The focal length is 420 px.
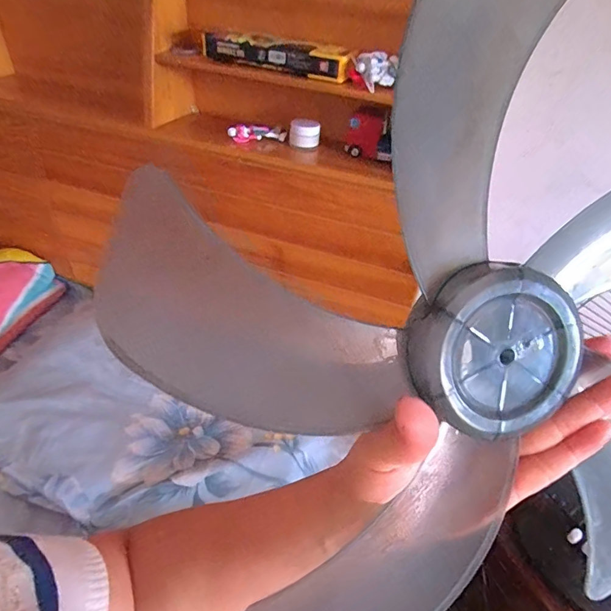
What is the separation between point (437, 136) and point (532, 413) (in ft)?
0.457

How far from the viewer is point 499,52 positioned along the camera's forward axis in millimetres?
189

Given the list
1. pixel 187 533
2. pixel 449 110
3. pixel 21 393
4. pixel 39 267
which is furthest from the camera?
pixel 39 267

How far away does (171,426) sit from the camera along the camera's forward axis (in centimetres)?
70.9

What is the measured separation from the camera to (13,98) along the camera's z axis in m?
0.818

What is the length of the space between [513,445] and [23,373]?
0.835 m

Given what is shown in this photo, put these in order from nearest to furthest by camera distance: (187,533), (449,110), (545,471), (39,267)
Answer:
1. (449,110)
2. (545,471)
3. (187,533)
4. (39,267)

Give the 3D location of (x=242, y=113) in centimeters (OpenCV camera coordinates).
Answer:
(-13.7, -42.2, 92.3)

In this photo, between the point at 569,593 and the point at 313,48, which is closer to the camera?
the point at 569,593

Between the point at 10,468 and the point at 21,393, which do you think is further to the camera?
the point at 21,393

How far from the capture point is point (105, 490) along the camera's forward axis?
626mm

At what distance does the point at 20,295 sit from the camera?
0.907m

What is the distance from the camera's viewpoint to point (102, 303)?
0.930 m

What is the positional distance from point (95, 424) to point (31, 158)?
0.598 m

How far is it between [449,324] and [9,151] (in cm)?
105.6

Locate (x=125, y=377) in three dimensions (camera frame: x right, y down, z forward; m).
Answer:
(-0.320, 0.130, 0.754)

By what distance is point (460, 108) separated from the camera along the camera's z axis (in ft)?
0.623

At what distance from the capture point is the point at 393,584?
0.213m

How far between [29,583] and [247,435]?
459 millimetres

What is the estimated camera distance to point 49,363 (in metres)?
0.779

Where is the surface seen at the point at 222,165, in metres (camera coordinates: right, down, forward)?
(-0.145, -0.246, 0.739)

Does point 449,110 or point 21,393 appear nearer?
point 449,110
